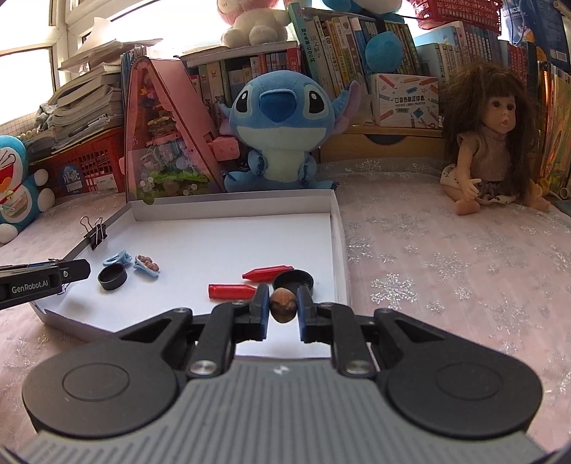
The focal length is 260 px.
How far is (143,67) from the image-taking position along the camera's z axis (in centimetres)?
28.7

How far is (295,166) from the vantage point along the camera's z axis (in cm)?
35.5

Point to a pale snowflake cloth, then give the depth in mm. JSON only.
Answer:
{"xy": [446, 268], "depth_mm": 223}

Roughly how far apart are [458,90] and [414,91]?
104 millimetres

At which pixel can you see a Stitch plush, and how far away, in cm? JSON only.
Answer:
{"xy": [282, 125], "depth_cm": 32.1}

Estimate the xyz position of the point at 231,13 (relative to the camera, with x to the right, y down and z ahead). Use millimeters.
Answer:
(-108, -456, 425)

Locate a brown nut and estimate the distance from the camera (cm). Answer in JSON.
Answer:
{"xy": [283, 305], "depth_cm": 11.4}

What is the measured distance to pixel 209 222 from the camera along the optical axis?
1.108 ft

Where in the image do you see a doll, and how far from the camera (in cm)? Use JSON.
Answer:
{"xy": [489, 143], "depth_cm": 30.0}

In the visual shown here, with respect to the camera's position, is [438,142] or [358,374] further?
[438,142]

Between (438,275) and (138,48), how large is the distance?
0.586 meters

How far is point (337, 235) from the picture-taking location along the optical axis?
25.4 centimetres

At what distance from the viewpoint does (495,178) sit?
1.029 feet

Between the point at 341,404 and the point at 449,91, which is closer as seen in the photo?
the point at 341,404

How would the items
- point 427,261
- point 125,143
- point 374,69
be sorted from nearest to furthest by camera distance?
point 427,261, point 125,143, point 374,69

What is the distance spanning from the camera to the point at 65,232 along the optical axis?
36.0 cm

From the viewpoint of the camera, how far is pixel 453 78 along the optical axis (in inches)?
11.39

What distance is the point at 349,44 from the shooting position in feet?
1.313

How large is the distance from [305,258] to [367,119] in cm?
30.8

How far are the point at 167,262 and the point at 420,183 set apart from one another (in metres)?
0.391

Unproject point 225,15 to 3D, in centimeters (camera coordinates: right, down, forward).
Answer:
(-12.4, -46.5, 43.8)
